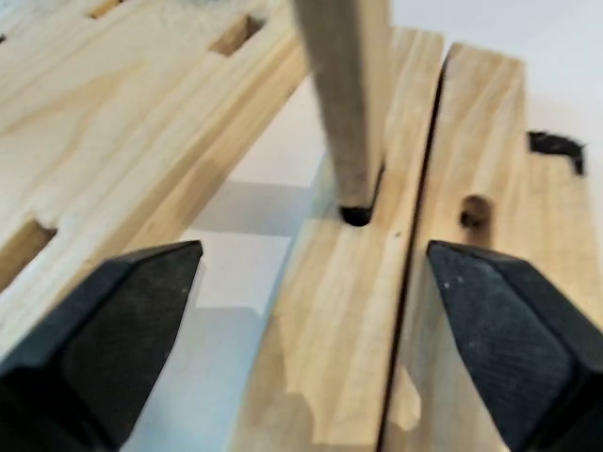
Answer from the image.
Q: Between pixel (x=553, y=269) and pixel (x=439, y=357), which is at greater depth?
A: pixel (x=553, y=269)
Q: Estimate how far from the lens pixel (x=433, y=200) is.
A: 11 centimeters
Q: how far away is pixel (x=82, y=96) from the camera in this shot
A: 13 centimeters
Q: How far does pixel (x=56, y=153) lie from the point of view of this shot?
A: 12 centimeters
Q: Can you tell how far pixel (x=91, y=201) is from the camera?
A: 11 centimeters
